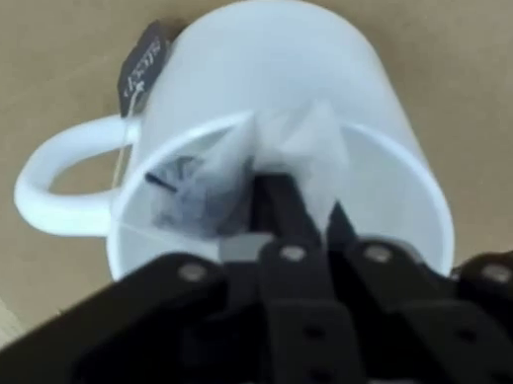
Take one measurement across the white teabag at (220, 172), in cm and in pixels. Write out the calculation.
Actual size ≈ 4.5 cm
Edge pixels: (146, 176), (347, 166)
Size in the image = √((347 - 146)² + (176 - 166)²) = 201 px
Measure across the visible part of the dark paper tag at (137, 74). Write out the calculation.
Actual size ≈ 3.0 cm
Edge pixels: (119, 109), (167, 21)
Size in the image = √((167 - 119)² + (109 - 21)²) = 100 px
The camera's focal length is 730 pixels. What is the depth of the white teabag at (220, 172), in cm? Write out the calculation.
Depth = focal length × actual size / size in the image = 730 × 4.5 / 201 = 16.3 cm
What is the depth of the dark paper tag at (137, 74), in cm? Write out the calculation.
Depth = focal length × actual size / size in the image = 730 × 3.0 / 100 = 21.9 cm
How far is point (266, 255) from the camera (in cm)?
12.8
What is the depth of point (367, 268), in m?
0.124
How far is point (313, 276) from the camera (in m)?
0.120
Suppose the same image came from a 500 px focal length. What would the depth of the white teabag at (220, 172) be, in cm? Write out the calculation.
Depth = focal length × actual size / size in the image = 500 × 4.5 / 201 = 11.2 cm
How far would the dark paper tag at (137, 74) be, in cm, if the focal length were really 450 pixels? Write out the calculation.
Depth = focal length × actual size / size in the image = 450 × 3.0 / 100 = 13.5 cm
